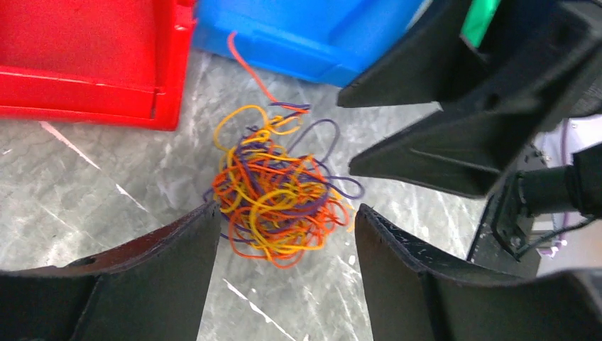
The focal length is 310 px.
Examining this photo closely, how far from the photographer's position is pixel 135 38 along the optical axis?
0.223 meters

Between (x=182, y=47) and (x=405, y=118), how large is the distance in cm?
26.8

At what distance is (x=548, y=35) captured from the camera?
0.395 ft

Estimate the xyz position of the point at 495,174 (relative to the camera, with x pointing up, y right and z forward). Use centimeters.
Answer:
(-0.1, 10.6, 16.4)

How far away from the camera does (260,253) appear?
0.240 meters

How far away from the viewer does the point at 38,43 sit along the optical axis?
0.632ft

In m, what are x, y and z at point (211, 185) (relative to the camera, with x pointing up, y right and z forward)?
(-0.010, -0.067, 0.232)

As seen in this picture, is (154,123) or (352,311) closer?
(154,123)

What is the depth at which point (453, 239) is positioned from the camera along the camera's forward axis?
0.359m

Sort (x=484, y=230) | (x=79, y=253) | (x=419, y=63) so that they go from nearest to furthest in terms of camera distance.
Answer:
(x=79, y=253), (x=419, y=63), (x=484, y=230)

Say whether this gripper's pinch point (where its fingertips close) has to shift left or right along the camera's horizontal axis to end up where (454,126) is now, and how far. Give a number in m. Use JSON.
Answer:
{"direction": "right", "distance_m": 0.082}

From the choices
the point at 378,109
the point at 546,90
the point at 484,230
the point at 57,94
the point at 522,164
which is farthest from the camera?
the point at 522,164

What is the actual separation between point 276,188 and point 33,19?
18.9cm

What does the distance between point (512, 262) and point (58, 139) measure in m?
0.505

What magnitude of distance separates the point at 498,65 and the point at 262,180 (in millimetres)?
151

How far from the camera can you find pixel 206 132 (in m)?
0.238

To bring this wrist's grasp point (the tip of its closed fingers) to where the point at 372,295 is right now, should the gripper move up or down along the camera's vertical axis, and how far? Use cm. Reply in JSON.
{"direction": "down", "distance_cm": 2.7}

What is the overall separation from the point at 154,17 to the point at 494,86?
234mm

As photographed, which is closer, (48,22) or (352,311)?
(48,22)

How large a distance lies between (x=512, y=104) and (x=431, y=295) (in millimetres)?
110

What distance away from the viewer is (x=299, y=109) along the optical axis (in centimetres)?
27.9

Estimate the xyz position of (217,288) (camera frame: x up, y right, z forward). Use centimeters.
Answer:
(-8.3, -5.9, 21.9)

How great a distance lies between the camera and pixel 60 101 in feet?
0.538

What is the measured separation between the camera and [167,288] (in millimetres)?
88

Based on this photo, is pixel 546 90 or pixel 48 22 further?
pixel 48 22

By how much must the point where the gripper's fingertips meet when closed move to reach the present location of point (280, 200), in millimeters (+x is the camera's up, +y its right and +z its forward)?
(0, -6, 46)

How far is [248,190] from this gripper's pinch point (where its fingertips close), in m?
0.052
